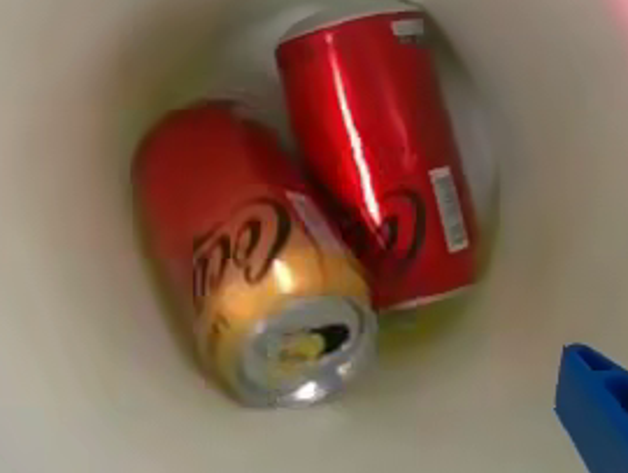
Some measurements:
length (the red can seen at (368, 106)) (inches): 4.5
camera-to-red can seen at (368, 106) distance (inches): 14.2
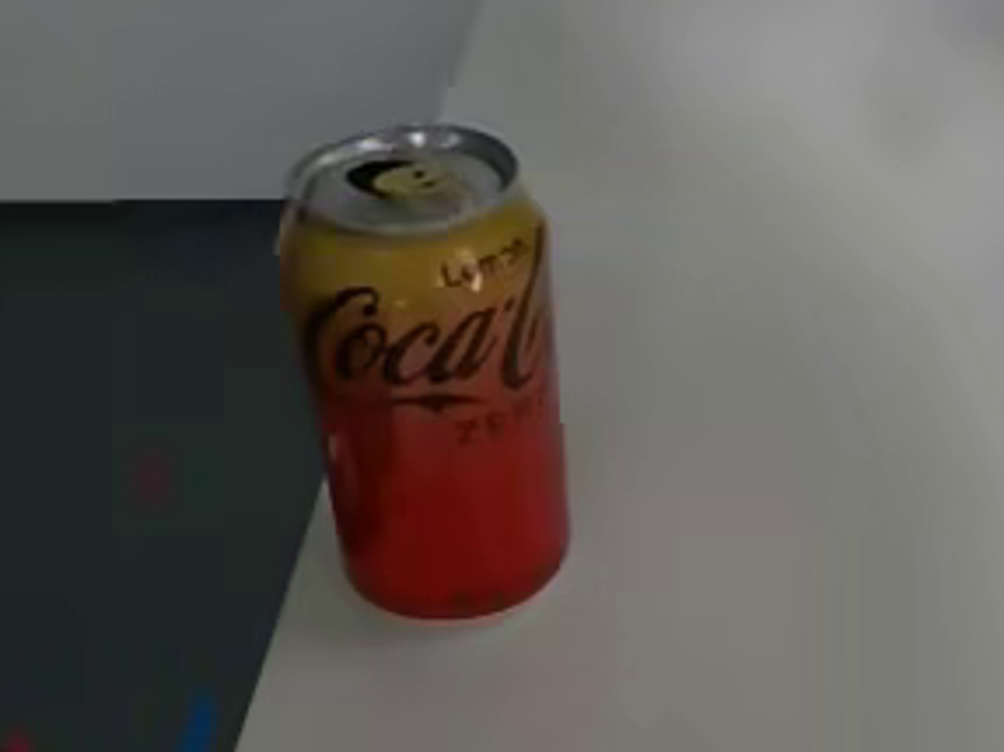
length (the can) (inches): 5.0
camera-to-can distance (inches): 12.1
